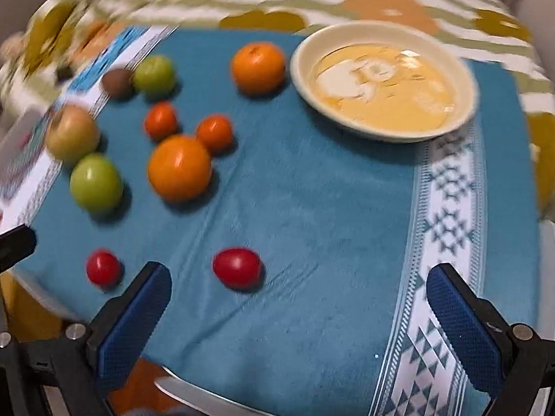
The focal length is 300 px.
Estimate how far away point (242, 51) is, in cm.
30.0
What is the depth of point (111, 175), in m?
0.24
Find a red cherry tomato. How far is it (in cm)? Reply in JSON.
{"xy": [240, 267], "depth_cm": 20.1}
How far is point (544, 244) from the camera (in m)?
0.20
